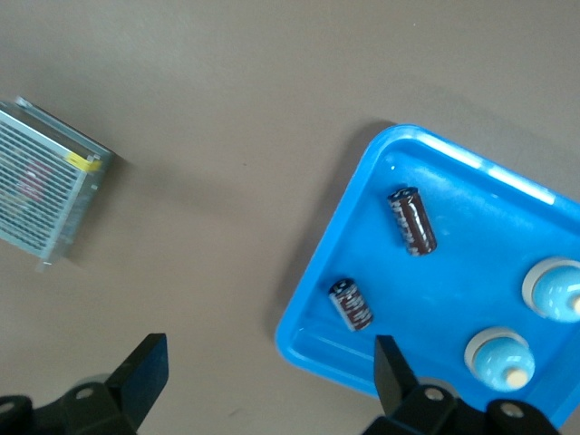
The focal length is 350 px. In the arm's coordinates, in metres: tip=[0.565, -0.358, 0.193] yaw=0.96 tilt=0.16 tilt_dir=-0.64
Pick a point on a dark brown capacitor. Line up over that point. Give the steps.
Dark brown capacitor: at (408, 207)
Spot straight below the gripper: (283, 235)
Offset right in the picture ≈ 0.115 m
Offset up in the picture ≈ 0.033 m
Picture right, in the arm's axes = (cos(yaw), sin(yaw)) = (cos(0.96), sin(0.96)) = (0.574, 0.819)
Picture up, in the arm's axes = (-sin(yaw), cos(yaw)) = (-0.819, 0.574)
Move = offset right × picture right + offset up × picture up = 0.115 × (0.574, 0.819) + 0.033 × (-0.819, 0.574) = (0.039, 0.113) m
Goal = tip + move = (0.565, -0.358) + (0.039, 0.113) = (0.604, -0.245) m
Distance to move = √(0.039² + 0.113²) = 0.120 m
Lined up already (within 0.02 m)? 0.120 ≥ 0.02, so no
